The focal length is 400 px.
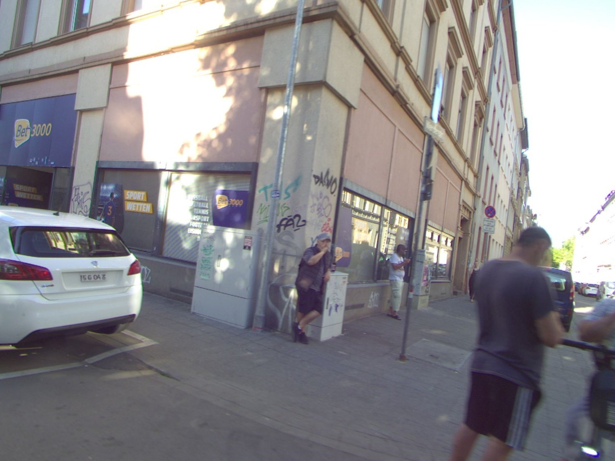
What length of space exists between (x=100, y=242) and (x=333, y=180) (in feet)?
12.8

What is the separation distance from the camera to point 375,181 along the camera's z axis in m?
8.65

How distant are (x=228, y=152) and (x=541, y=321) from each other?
5962 mm

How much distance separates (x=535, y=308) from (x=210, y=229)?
5.28 meters

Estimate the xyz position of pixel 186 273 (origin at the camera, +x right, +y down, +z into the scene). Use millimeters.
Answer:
(-2303, 786, 7390)

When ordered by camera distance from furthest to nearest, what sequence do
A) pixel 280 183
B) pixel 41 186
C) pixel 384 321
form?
pixel 41 186, pixel 384 321, pixel 280 183

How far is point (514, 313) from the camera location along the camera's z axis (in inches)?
88.7

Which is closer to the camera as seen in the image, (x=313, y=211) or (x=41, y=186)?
(x=313, y=211)

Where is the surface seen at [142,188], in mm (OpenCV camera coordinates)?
(-3596, -890, 8458)

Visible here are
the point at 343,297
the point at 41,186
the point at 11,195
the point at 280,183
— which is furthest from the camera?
the point at 41,186

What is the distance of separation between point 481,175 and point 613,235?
54.5 m

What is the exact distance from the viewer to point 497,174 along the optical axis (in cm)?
2793

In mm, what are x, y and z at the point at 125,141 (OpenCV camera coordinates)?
(-4095, -1923, 8750)

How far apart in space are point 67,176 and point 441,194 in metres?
11.8

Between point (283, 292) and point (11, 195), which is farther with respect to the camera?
point (11, 195)

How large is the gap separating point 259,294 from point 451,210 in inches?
455

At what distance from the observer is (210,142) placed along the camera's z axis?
24.5ft

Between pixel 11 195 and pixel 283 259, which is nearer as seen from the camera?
pixel 283 259

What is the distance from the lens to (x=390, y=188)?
372 inches

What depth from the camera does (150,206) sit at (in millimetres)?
8279

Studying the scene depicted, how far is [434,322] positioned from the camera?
973 cm

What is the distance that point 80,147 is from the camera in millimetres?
9707

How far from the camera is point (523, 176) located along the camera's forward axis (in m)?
50.8
